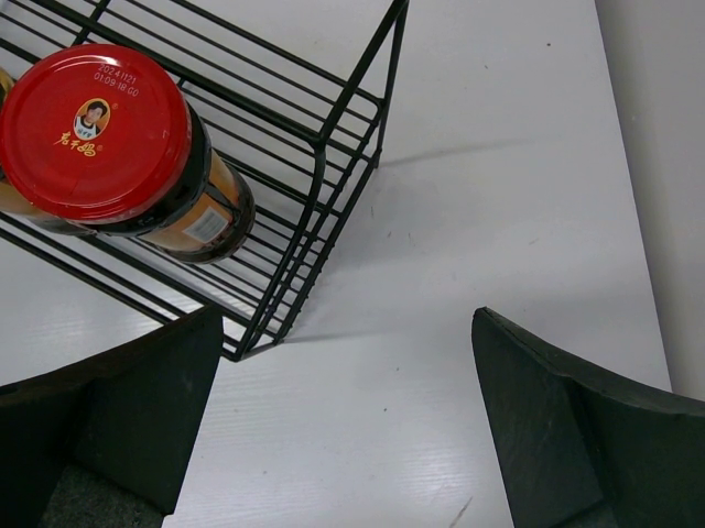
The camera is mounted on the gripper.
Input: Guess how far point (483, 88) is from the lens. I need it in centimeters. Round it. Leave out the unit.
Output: 45
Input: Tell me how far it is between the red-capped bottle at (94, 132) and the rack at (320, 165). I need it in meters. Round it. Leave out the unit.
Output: 0.09
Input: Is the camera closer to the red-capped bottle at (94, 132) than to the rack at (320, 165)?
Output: Yep
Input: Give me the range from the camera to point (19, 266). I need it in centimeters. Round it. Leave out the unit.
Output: 42
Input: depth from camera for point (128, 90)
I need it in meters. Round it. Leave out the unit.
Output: 0.15
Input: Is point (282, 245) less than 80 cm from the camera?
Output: Yep
